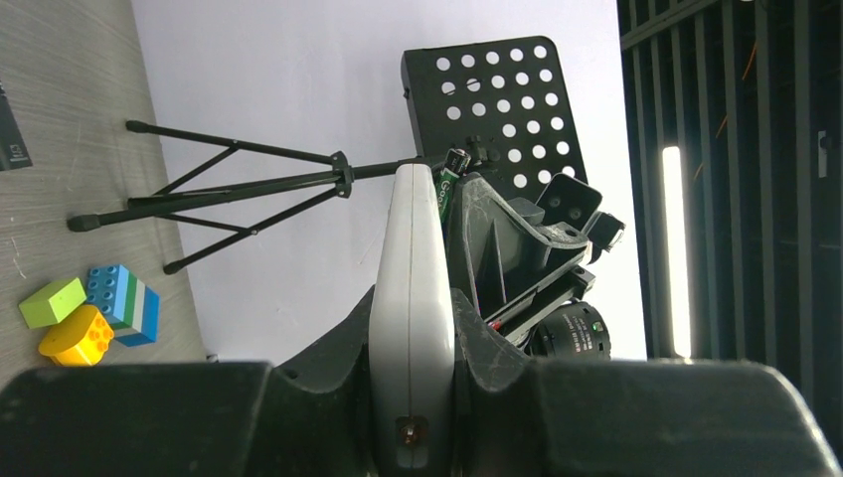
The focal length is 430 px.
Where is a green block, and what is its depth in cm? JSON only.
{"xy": [54, 302], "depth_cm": 38.4}
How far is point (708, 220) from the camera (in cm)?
218.3
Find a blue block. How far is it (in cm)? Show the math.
Position in the image: (147, 337)
Edge pixels: (132, 346), (159, 299)
Size in pixels = √((159 - 132)² + (346 - 299)²) = 54 px
Real size ≈ 6.6 cm
Depth = focal length · real size / size in pixels = 430 · 6.6 / 54 = 52.6 cm
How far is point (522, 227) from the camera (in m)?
0.22
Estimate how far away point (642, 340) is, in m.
1.00
